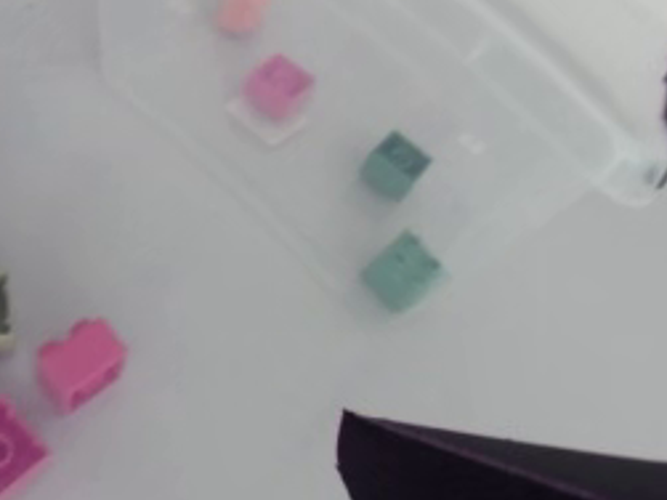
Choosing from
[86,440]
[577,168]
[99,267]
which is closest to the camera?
[577,168]

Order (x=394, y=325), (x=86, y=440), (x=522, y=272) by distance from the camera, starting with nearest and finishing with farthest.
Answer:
(x=86, y=440) → (x=394, y=325) → (x=522, y=272)

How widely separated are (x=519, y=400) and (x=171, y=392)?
200 millimetres

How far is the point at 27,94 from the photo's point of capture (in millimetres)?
306

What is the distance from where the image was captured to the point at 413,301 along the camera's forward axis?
31.2 cm

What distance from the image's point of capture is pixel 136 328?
10.31 inches

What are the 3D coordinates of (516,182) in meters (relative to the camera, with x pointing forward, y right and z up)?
(0.200, 0.064, 0.023)

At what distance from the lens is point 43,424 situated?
222 millimetres

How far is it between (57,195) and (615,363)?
14.62 inches

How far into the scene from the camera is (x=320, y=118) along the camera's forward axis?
0.830ft

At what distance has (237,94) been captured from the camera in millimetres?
278

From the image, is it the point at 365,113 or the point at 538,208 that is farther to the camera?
the point at 365,113

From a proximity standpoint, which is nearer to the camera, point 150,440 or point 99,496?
point 99,496

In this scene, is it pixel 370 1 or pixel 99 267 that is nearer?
pixel 370 1

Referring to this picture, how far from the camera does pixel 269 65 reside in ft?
0.818

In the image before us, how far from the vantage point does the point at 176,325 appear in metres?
0.271

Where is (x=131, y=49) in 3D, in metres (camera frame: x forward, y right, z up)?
(0.304, -0.105, 0.111)

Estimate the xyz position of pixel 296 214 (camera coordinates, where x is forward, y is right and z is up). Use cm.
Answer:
(31.7, -1.9, 1.9)

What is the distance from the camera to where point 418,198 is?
24.6cm

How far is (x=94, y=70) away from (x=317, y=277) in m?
0.183

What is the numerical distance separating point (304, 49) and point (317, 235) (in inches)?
4.55

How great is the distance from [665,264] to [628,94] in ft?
0.686

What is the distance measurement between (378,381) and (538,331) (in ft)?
0.422
